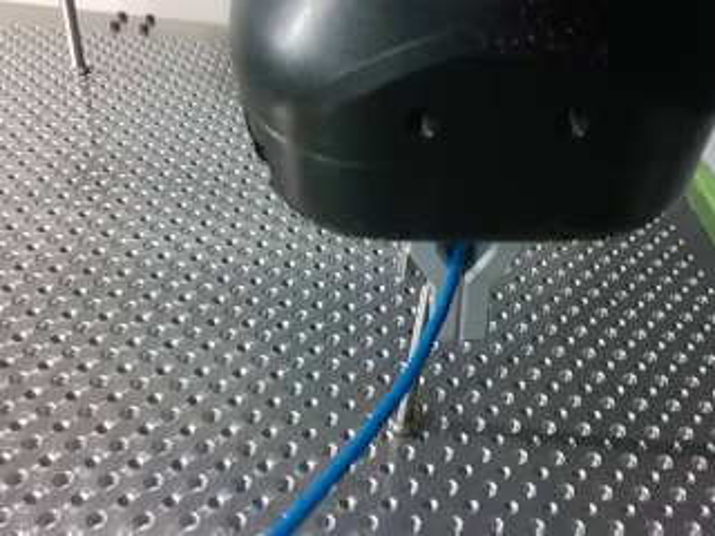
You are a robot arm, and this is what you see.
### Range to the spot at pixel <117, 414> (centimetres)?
35.2

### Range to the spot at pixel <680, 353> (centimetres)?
42.0

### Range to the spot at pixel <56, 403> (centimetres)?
35.5

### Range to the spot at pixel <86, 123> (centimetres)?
58.2

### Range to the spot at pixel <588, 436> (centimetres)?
36.1

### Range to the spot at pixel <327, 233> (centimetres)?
49.0

